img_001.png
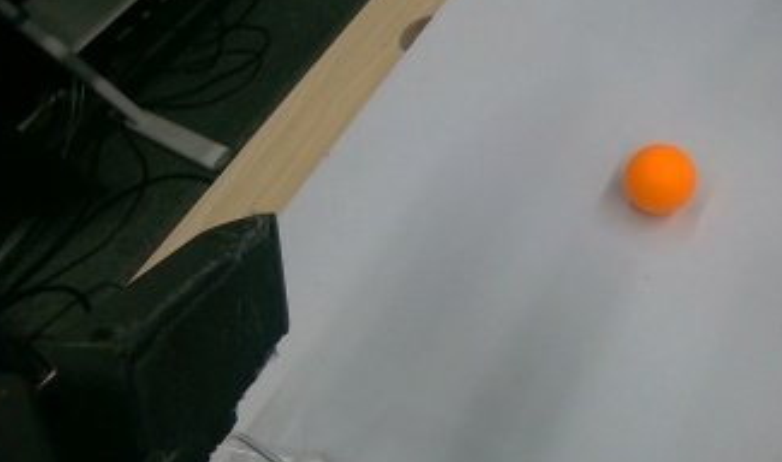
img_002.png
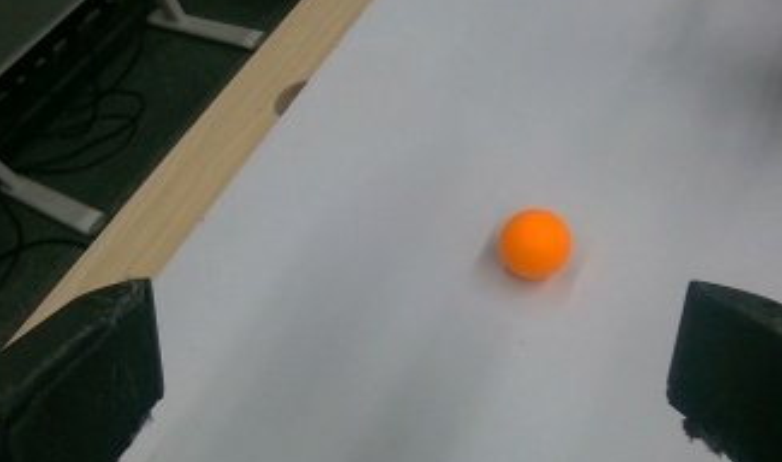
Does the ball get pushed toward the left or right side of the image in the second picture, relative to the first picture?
left
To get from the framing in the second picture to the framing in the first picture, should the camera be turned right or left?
left
